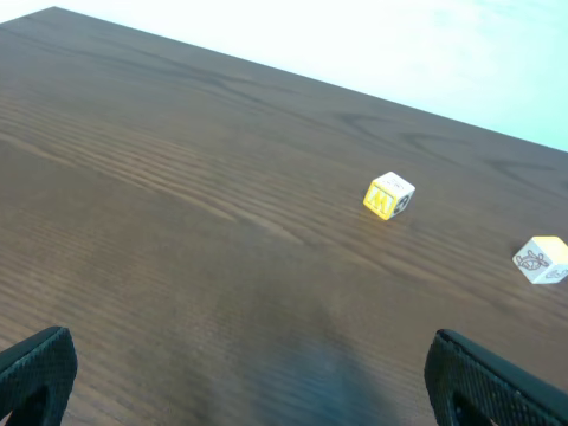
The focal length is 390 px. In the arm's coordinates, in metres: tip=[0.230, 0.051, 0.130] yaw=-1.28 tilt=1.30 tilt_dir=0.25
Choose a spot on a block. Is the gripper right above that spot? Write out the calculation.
Block: pixel (546, 259)
Spot straight below the gripper: below the picture
Offset right in the picture ≈ 0.273 m
Offset up in the picture ≈ 0.165 m
Picture right, in the arm's axes = (cos(yaw), sin(yaw)) = (cos(-1.28), sin(-1.28)) = (0.287, -0.958)
Picture up, in the arm's axes = (-sin(yaw), cos(yaw)) = (0.958, 0.287)
Move = offset right * picture right + offset up * picture up = 0.273 * (0.287, -0.958) + 0.165 * (0.958, 0.287) = (0.236, -0.214) m
Goal = tip + move = (0.230, 0.051) + (0.236, -0.214) = (0.466, -0.163) m
Length of the move = sqrt(0.236^2 + (-0.214)^2) = 0.319 m
Lined up (within 0.02 m)? 0.319 >= 0.02, so no
